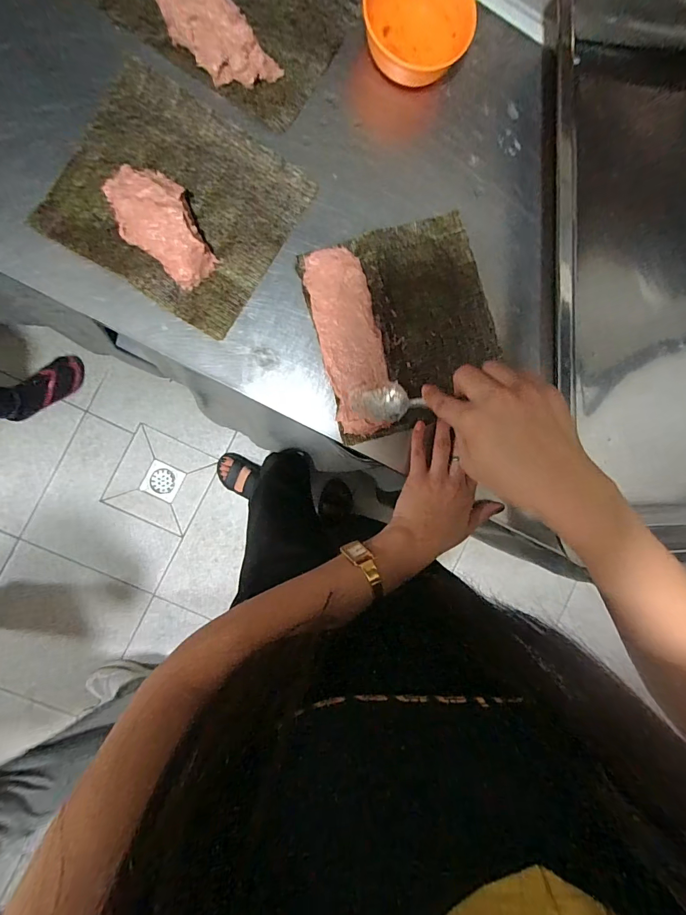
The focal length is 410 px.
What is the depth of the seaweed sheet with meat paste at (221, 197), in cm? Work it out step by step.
Endpoints: (81, 141), (275, 259)
True span ~ 21.3 cm
Apparent span = sqrt((275 - 81)**2 + (259 - 141)**2) = 227 px
Depth = focal length * true span / apparent span = 410 * 21.3 / 227 = 38.5 cm
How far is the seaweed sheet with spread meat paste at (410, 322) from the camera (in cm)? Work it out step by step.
Endpoints: (317, 337), (483, 290)
True span ~ 17.9 cm
Apparent span = sqrt((483 - 317)**2 + (337 - 290)**2) = 173 px
Depth = focal length * true span / apparent span = 410 * 17.9 / 173 = 42.4 cm
